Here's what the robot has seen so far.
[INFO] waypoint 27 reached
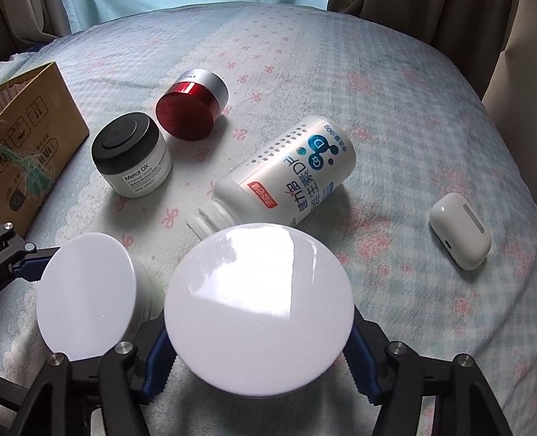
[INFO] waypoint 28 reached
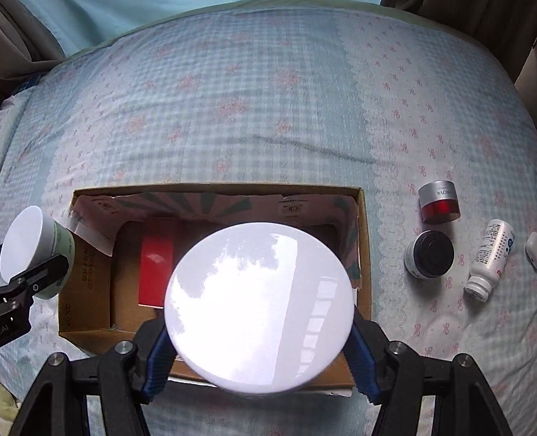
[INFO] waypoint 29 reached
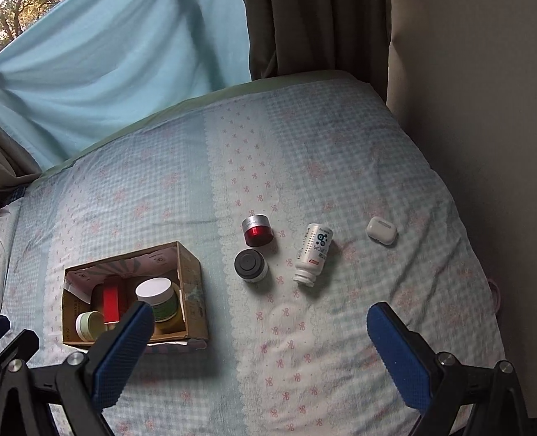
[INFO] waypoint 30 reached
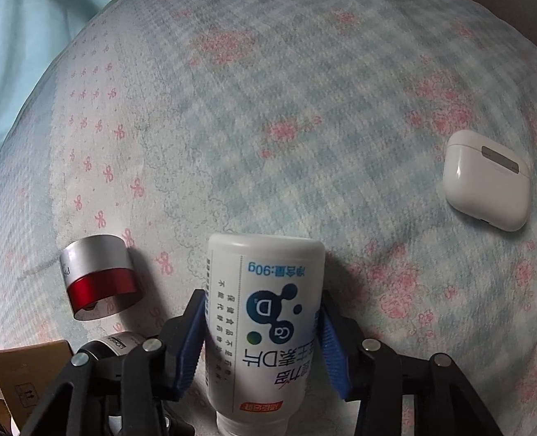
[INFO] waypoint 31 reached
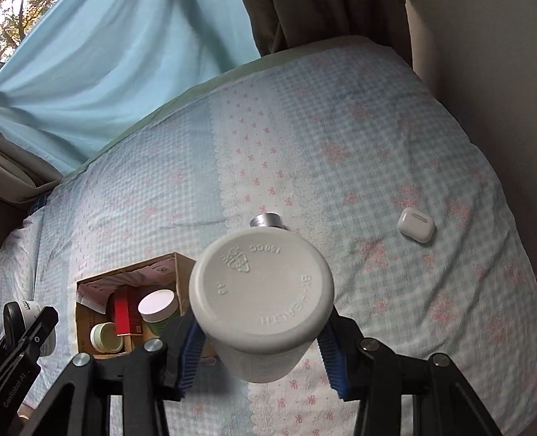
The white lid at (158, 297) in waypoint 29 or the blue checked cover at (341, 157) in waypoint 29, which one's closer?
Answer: The white lid
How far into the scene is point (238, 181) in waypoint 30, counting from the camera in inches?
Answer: Around 5.5 inches
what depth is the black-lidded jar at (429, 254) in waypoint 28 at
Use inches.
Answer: Around 9.1 inches
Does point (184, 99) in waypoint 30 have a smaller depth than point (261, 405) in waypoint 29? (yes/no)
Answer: Yes
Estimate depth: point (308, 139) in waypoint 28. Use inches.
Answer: Around 12.8 inches
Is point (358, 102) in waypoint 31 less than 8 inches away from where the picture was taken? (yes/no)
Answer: No
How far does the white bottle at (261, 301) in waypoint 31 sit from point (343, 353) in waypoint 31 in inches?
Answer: Around 1.3 inches
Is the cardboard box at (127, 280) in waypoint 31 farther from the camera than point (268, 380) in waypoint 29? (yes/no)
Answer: Yes
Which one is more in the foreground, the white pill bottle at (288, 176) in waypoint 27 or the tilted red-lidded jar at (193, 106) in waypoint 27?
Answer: The white pill bottle
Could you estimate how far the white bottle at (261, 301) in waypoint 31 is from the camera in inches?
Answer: Around 3.1 inches
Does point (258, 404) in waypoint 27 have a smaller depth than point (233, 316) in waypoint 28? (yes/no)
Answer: No
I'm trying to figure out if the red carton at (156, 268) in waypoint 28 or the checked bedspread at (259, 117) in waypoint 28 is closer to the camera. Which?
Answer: The red carton
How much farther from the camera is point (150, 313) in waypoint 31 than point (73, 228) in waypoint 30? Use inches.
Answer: 6.4 inches
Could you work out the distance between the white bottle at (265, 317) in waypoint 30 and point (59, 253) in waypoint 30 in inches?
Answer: Around 9.2 inches
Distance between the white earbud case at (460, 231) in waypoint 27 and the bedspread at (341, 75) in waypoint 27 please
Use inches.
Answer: Around 8.8 inches
